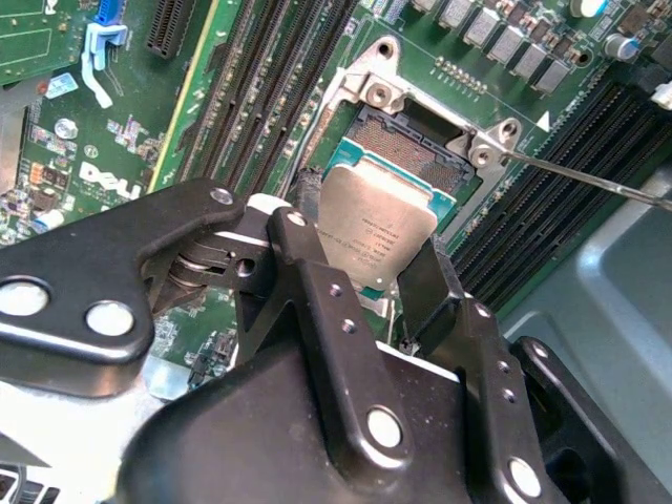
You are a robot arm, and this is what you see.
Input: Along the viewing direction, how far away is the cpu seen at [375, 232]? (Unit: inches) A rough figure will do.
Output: Roughly 6 inches from the viewpoint.
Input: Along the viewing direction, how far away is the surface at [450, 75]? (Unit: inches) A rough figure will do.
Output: Roughly 6 inches from the viewpoint.
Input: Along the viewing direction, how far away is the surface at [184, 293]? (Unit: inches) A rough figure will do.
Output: Roughly 4 inches from the viewpoint.
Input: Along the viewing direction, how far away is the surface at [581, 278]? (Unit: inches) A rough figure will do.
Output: Roughly 7 inches from the viewpoint.
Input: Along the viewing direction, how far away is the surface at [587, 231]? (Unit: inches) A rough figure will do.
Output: Roughly 7 inches from the viewpoint.
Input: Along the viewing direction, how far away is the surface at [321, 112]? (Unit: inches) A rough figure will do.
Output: Roughly 6 inches from the viewpoint.
